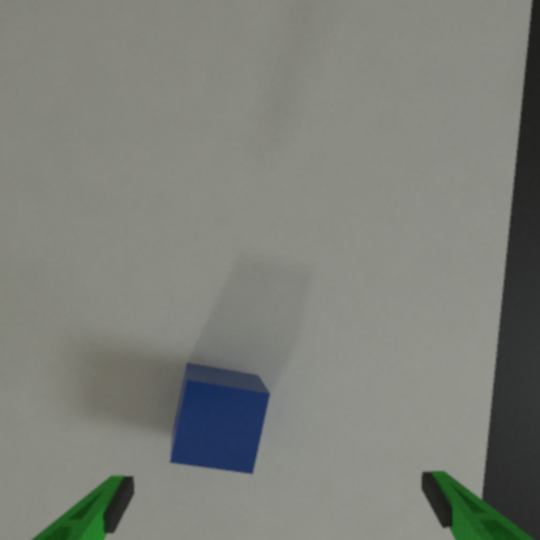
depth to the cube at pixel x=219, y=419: 17 centimetres
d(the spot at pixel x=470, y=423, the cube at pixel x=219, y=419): 11 centimetres
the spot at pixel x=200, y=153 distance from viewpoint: 19 centimetres
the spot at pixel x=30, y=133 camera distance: 18 centimetres
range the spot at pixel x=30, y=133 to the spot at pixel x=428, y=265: 15 centimetres
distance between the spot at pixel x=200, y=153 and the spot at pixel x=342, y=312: 8 centimetres
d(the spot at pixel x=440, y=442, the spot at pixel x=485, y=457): 2 centimetres
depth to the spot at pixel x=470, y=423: 21 centimetres
